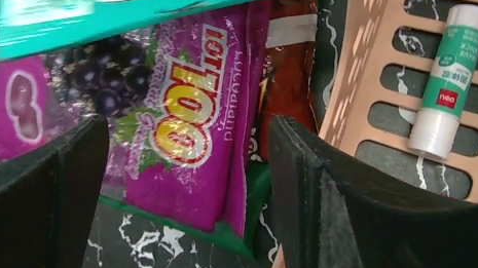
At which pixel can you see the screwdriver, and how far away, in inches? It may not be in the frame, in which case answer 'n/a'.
n/a

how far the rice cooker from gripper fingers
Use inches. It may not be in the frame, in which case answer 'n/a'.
n/a

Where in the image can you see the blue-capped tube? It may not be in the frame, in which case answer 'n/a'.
n/a

Tell me how far into the scene the white-and-green tube sits, measured from the camera. Use inches. It may not be in the frame, in which case answer 'n/a'.
8.0

